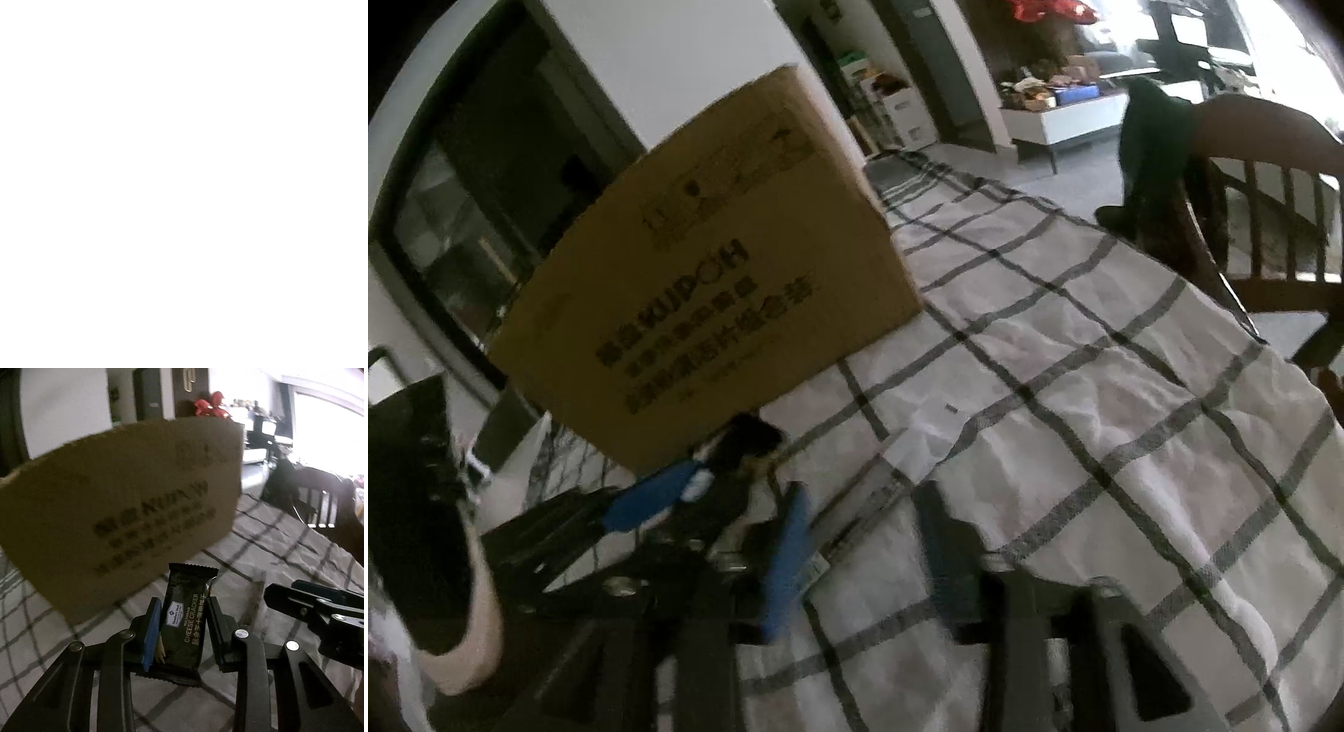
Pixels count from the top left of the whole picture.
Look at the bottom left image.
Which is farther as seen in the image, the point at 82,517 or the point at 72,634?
the point at 72,634

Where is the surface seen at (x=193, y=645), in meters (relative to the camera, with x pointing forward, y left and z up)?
(0.094, -0.007, -0.058)

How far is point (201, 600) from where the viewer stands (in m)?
0.116

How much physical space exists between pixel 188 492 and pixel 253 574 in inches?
4.55

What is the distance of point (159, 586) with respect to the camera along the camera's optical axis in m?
0.178

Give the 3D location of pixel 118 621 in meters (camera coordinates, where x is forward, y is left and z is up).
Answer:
(0.149, 0.063, -0.069)

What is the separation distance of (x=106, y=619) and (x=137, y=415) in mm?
3536

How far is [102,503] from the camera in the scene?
9.8 centimetres

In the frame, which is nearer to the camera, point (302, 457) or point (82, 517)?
point (82, 517)

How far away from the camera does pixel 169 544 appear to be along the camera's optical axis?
0.537 ft

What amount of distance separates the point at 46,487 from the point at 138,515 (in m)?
0.069

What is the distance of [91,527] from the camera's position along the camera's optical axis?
102mm

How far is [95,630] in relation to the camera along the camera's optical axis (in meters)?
0.141

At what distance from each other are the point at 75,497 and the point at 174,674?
12.0 cm

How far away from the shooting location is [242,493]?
320 mm

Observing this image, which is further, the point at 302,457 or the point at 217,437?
the point at 302,457

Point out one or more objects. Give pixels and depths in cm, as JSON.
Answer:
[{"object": "cardboard box", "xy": [118, 513], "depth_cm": 11.0}, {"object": "checked cloth", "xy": [283, 558], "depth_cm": 19.6}, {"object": "cracker packet", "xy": [185, 620], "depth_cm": 10.6}]

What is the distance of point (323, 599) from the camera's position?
78 mm
